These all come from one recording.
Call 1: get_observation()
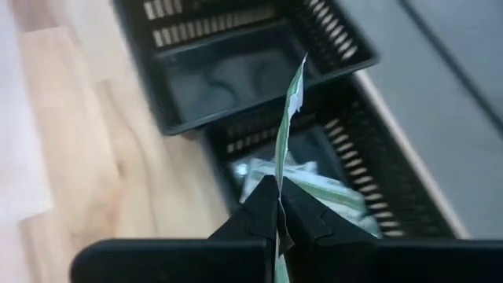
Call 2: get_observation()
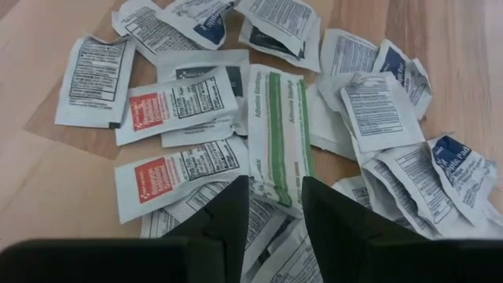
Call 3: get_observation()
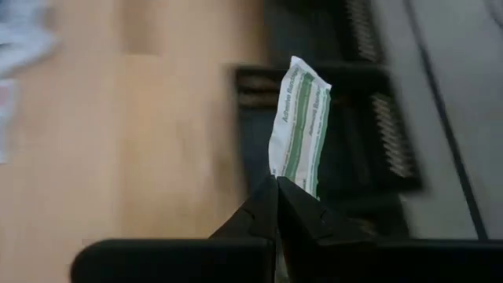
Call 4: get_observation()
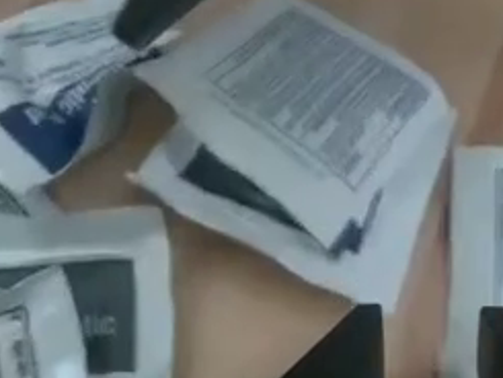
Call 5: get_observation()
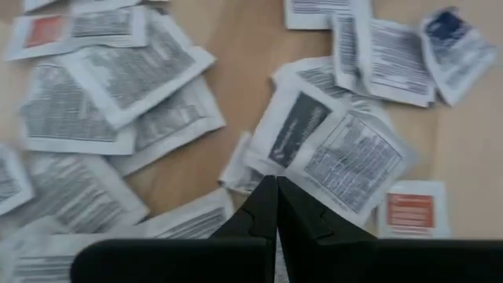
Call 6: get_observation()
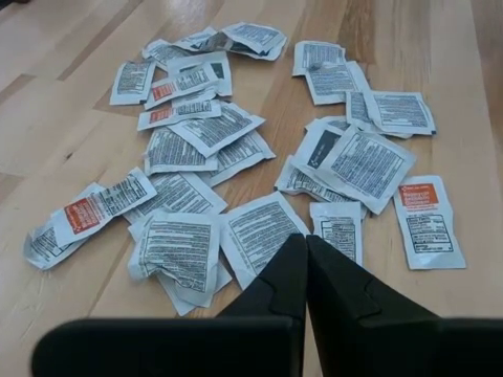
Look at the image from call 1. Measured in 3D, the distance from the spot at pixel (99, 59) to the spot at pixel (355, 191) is 9 inches.
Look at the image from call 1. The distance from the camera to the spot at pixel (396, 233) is 7 inches.
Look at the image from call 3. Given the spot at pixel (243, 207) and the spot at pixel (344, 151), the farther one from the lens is the spot at pixel (344, 151).
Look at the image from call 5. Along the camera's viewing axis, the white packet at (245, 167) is 4 inches out.
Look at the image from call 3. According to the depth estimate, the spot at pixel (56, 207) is 7 inches from the camera.
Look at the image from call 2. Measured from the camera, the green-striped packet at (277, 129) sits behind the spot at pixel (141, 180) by 1 inch.
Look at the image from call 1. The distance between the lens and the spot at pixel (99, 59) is 8 inches.
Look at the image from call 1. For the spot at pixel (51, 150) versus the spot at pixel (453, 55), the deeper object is the spot at pixel (453, 55).
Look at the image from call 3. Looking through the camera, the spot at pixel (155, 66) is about 9 inches away.
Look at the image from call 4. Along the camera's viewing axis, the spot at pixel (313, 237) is 5 inches out.
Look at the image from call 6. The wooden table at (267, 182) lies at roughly 9 inches from the camera.
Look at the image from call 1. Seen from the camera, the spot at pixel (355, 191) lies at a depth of 8 inches.
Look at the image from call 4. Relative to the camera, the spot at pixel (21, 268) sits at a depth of 5 inches.
